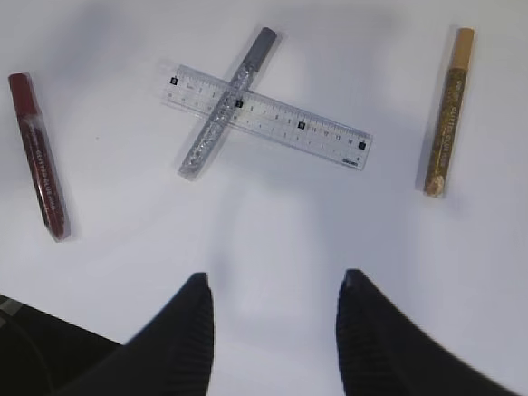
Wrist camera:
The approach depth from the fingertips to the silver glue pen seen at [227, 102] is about 241 millimetres.
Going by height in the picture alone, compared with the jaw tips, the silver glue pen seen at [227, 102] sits higher.
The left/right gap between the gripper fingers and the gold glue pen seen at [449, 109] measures 138 millimetres to the right.
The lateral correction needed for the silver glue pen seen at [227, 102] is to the left.
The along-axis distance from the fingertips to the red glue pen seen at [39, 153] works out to 221 millimetres.
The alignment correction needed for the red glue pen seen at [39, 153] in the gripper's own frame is 170 millimetres to the left and 40 millimetres down.
